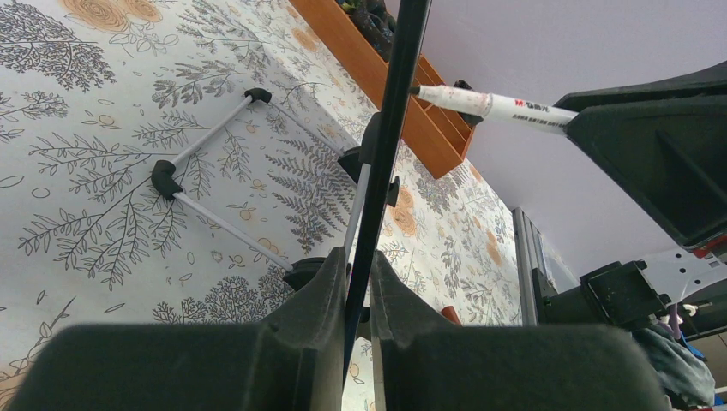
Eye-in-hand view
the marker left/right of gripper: right
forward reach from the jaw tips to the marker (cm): 4.3
